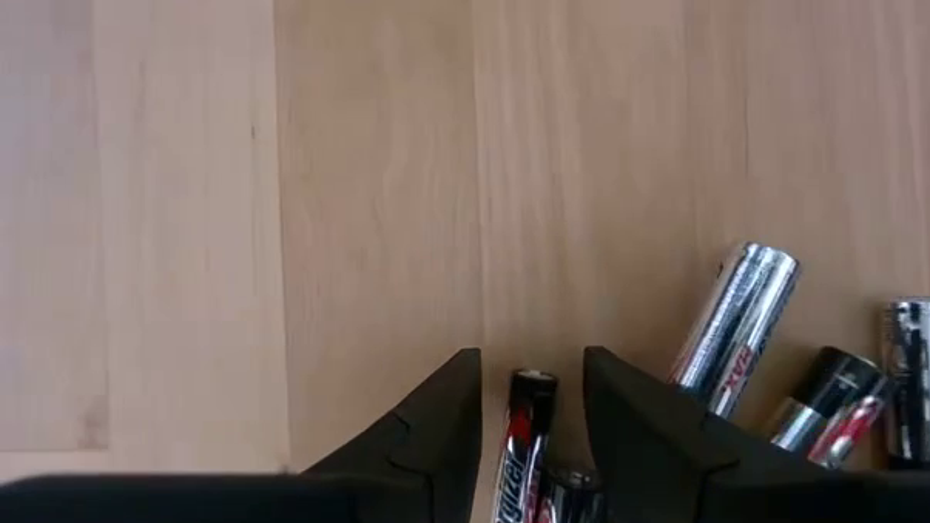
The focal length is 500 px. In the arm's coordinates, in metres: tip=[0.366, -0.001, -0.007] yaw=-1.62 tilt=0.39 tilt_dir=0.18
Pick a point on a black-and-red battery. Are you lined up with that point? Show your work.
Black-and-red battery: at (529, 448)
Where the gripper would land: (543, 369)
Error right in the picture ≈ -0.003 m
Error up in the picture ≈ -0.015 m
Picture right, in the arm's axes = (cos(yaw), sin(yaw)) = (cos(-1.62), sin(-1.62)) = (-0.049, -0.999)
Picture up, in the arm's axes = (-sin(yaw), cos(yaw)) = (0.999, -0.049)
Move = error right × picture right + error up × picture up = -0.003 × (-0.049, -0.999) + (-0.015) × (0.999, -0.049) = (-0.015, 0.004) m
Goal = tip + move = (0.366, -0.001) + (-0.015, 0.004) = (0.351, 0.003) m
Length of the move = √((-0.015)² + 0.004²) = 0.016 m
Lined up (within 0.02 m)? 0.016 < 0.02, so yes
